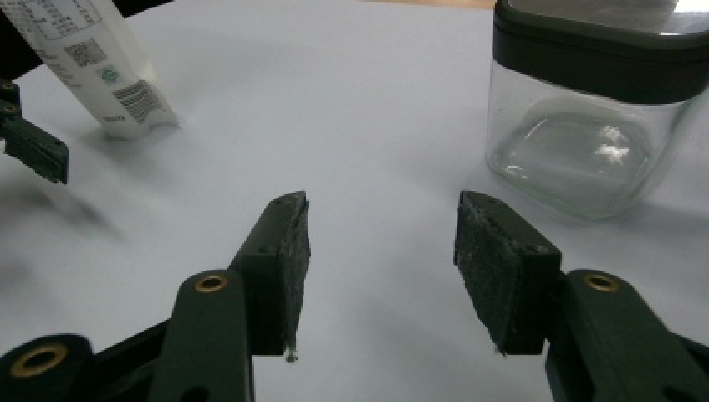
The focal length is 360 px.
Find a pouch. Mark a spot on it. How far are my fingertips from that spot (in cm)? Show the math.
Where the fingertips would meet: pixel (382, 221), depth ≈ 11.2 cm
Pouch: pixel (101, 67), depth ≈ 24.9 cm
Ahead = object depth − fingertip depth = 24.9 − 11.2 = 13.7 cm
Right of the fingertips ≈ -18.4 cm
Down from the fingertips ≈ -9.8 cm
Total distance = √(ahead² + right² + down²) = √(13.7² + (-18.4)² + (-9.8)²) = 24.9 cm
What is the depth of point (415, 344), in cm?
15.1
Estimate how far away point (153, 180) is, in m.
0.26
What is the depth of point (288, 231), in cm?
8.0
